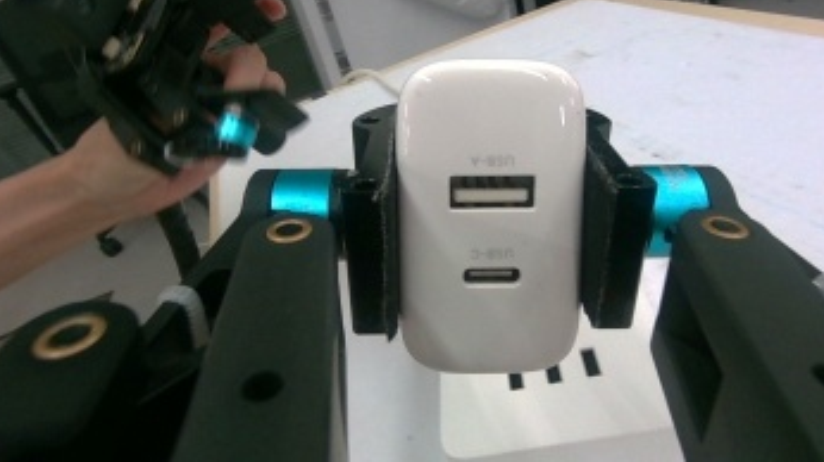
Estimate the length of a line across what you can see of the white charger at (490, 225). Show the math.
Actual size ≈ 5.8 cm
Endpoints: (490, 60), (490, 372)
Size in pixels = 372 - 60 = 312 px
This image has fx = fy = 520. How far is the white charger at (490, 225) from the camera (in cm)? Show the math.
Distance from the camera = focal length · actual size / size in pixels = 520 · 5.8 / 312 = 9.7 cm
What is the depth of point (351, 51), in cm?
195.3
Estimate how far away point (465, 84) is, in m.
0.093
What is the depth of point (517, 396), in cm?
18.5
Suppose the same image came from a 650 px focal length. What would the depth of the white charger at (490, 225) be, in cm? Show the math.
Distance from the camera = focal length · actual size / size in pixels = 650 · 5.8 / 312 = 12.1 cm
